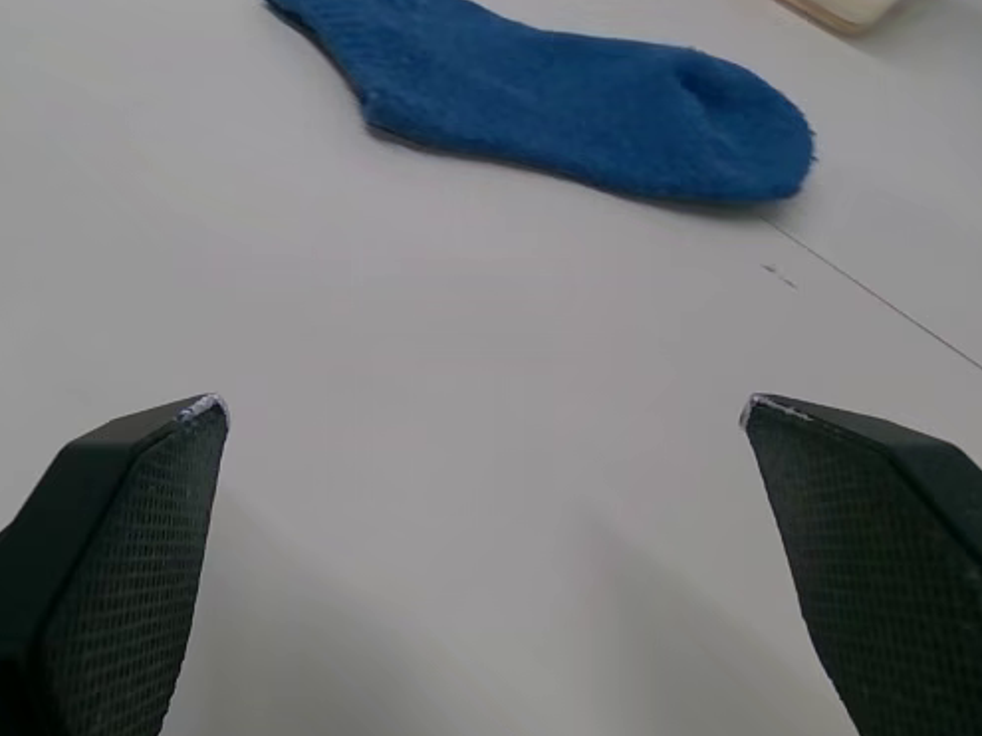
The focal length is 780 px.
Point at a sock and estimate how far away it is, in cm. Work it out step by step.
Position in the image: (645, 120)
Opposite edges: (300, 31), (811, 163)
Span in pixels = sqrt((811 - 300)^2 + (163 - 31)^2) = 528 px
Physical span: about 16.5 cm
Distance from the camera = focal length * physical span / span in pixels = 780 * 16.5 / 528 = 24.4 cm
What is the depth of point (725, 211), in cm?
24.0
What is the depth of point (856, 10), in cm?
35.6
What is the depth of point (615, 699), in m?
0.121
